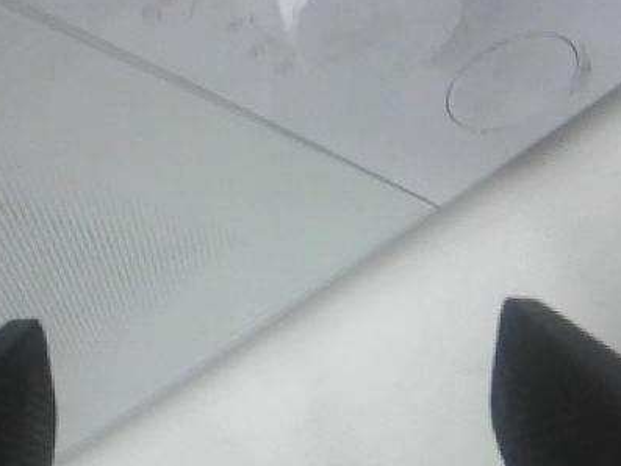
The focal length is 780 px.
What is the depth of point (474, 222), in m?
0.254
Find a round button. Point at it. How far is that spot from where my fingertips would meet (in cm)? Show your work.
Where the fingertips would meet: pixel (257, 366), depth ≈ 12.0 cm
Round button: pixel (516, 82), depth ≈ 19.7 cm
Forward = object depth - fingertip depth = 19.7 - 12.0 = 7.7 cm
Right of the fingertips ≈ 6.5 cm
Down from the fingertips ≈ -5.2 cm
Straight-line distance = √(forward² + right² + down²) = √(7.7² + 6.5² + (-5.2)²) = 11.3 cm
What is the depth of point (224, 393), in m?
0.308
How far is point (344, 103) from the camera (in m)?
0.193
